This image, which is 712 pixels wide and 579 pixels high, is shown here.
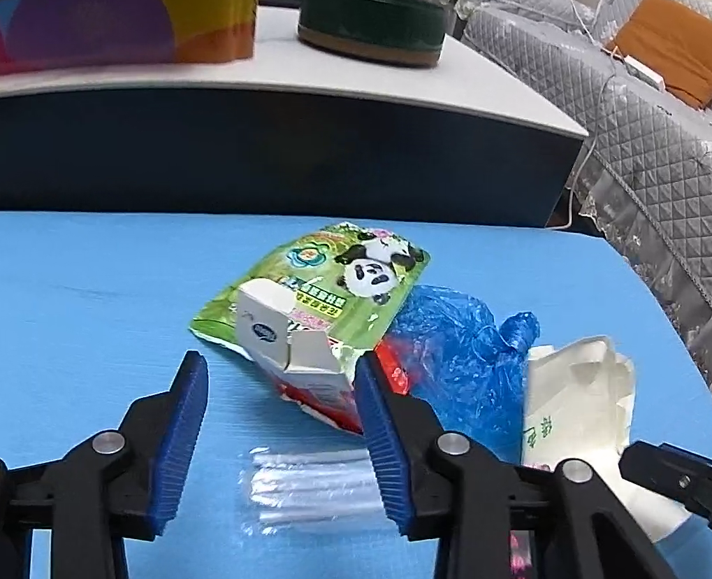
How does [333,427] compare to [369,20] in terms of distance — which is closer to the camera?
[333,427]

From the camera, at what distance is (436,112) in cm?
28.7

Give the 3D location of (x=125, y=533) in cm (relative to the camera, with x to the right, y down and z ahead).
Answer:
(-3.9, 4.5, 6.0)

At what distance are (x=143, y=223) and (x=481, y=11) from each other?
1.54 metres

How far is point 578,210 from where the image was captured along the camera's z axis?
96.0 centimetres

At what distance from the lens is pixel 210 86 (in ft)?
0.80

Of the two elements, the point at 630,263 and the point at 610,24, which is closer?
the point at 630,263

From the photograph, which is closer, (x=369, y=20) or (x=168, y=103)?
(x=168, y=103)

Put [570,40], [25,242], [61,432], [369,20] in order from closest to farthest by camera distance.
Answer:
1. [61,432]
2. [25,242]
3. [369,20]
4. [570,40]

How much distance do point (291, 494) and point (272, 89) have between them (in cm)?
23.7

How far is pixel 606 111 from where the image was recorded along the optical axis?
0.83 meters

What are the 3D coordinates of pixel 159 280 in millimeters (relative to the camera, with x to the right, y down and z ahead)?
(-119, -4, 244)

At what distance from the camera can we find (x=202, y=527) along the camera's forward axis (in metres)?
0.15

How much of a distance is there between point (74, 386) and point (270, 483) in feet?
0.36

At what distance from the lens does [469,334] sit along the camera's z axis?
22.5cm

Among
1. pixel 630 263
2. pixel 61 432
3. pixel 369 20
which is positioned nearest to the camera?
pixel 61 432

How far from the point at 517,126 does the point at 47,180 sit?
370 millimetres

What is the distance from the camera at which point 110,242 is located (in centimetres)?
25.7

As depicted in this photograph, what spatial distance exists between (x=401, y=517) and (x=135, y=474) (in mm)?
50

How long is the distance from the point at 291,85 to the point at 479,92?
0.17 m

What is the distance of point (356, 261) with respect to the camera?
0.26 metres

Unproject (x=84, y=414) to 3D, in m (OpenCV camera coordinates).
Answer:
(-0.129, 0.064, 0.173)

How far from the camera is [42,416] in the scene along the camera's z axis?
164 millimetres
